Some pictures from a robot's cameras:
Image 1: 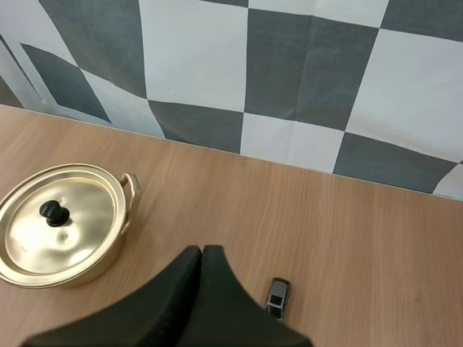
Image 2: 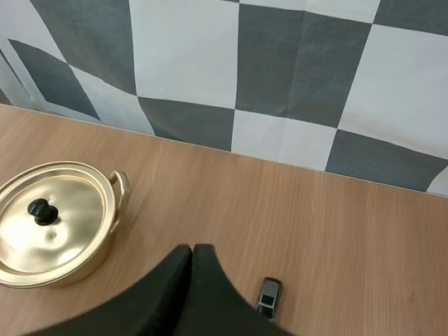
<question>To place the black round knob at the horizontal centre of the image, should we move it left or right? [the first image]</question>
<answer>right</answer>
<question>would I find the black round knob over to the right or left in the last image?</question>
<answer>left</answer>
